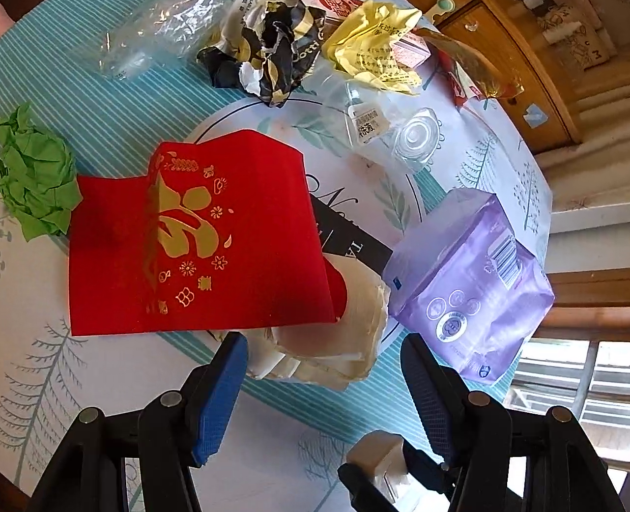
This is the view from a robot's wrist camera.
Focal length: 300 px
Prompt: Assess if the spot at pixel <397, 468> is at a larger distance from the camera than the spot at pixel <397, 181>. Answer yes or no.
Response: no

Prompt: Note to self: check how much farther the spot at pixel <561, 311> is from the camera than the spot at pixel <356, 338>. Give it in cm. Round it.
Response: 30 cm

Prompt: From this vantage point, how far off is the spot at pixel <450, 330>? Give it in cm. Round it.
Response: 18 cm

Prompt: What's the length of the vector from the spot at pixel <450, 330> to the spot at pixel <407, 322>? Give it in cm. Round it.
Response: 4 cm

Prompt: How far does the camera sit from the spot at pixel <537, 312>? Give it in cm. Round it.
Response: 20 cm

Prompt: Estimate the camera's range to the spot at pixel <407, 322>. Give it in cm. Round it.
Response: 18 cm

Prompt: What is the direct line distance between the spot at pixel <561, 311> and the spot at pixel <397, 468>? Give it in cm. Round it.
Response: 51 cm

